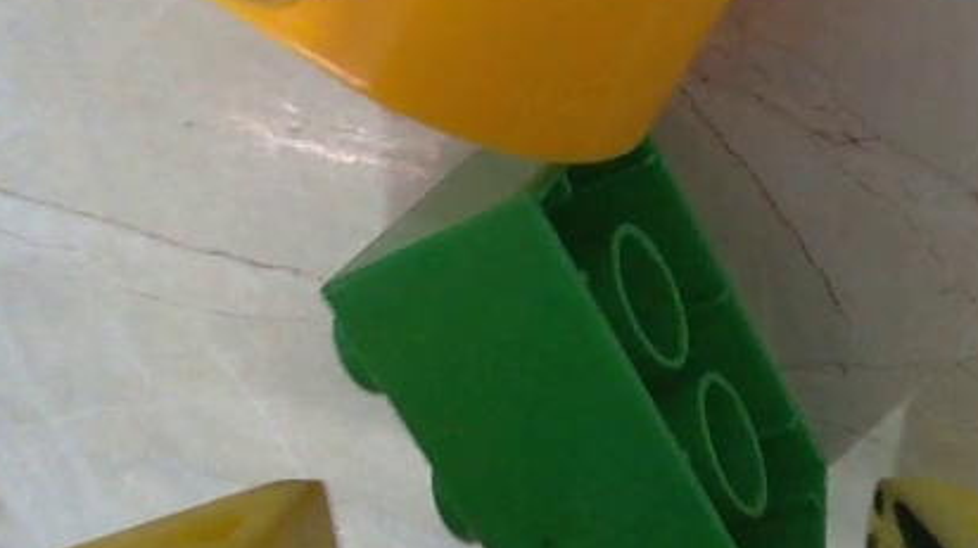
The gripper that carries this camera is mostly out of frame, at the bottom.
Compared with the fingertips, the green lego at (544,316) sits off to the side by 4 mm left.
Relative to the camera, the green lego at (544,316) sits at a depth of 67 mm.
